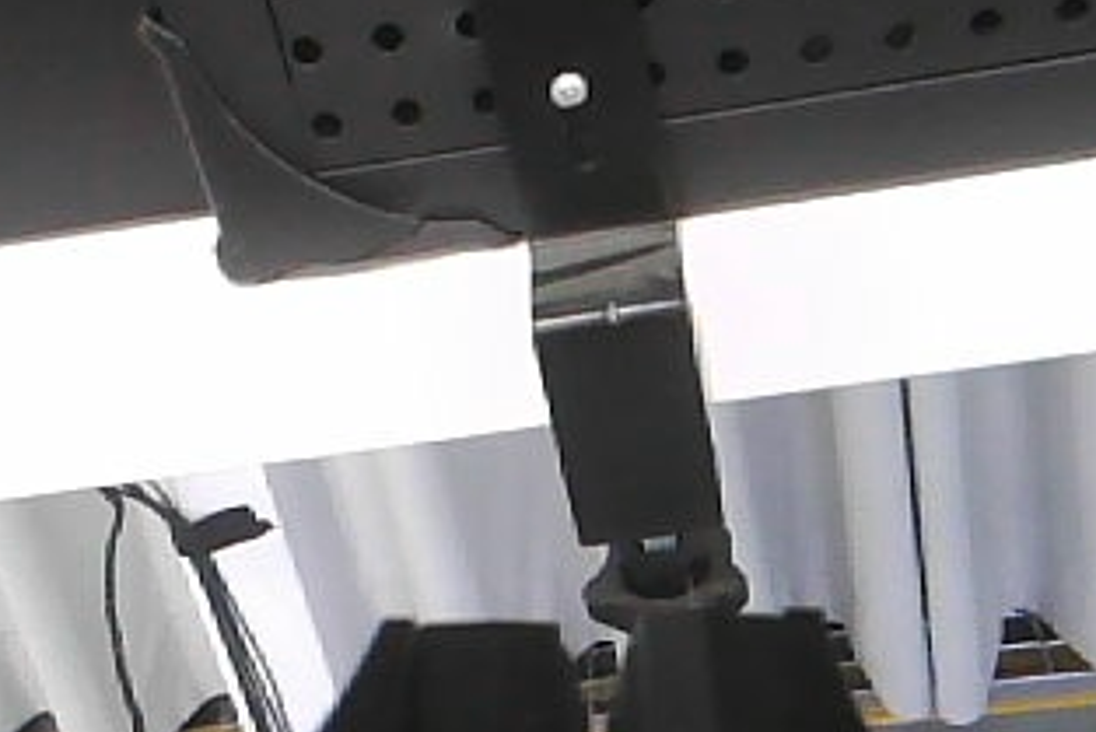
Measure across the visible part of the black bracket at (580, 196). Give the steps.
Actual size ≈ 2.8 cm
Edge pixels: (530, 205), (664, 181)
Apparent size = √((664 - 530)² + (205 - 181)²) = 136 px
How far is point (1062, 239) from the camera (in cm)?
33.3
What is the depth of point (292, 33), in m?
0.333
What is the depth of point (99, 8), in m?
0.363
